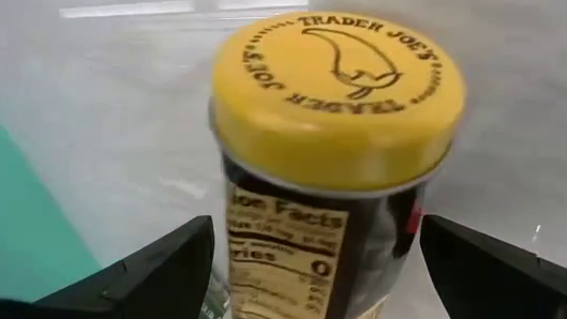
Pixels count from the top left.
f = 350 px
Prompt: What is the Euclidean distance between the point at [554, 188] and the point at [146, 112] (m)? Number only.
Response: 0.144

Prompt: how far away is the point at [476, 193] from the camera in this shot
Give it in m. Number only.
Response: 0.105

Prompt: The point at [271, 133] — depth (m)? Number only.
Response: 0.061

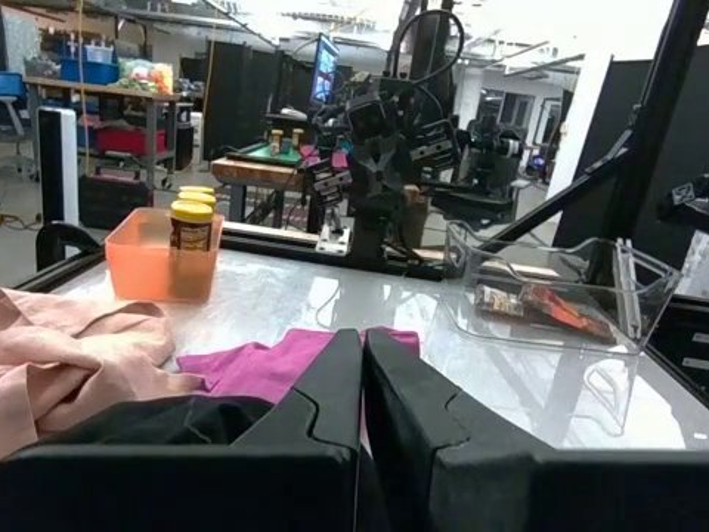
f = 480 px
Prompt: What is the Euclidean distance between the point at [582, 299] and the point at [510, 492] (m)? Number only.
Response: 0.695

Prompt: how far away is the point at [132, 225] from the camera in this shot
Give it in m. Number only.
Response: 0.637

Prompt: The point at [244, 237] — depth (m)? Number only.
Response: 0.823

